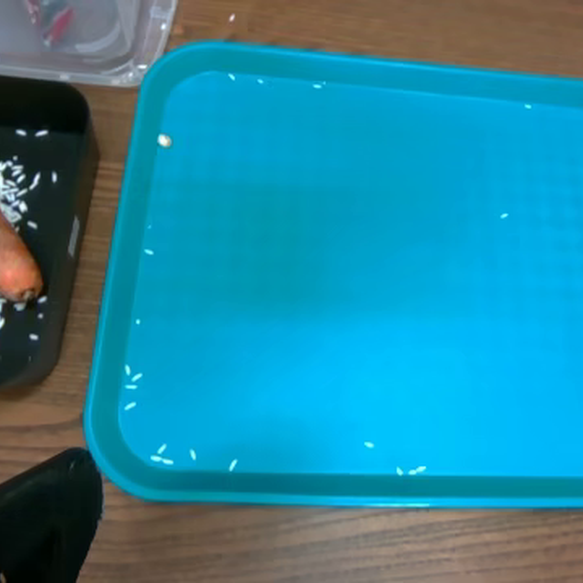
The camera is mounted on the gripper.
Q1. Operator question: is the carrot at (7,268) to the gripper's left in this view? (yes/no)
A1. Yes

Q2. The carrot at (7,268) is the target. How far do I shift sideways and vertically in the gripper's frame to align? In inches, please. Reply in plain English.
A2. Go 7.7 inches to the left and 1.8 inches down.

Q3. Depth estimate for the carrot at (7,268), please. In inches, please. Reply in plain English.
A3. 11.6 inches or so.

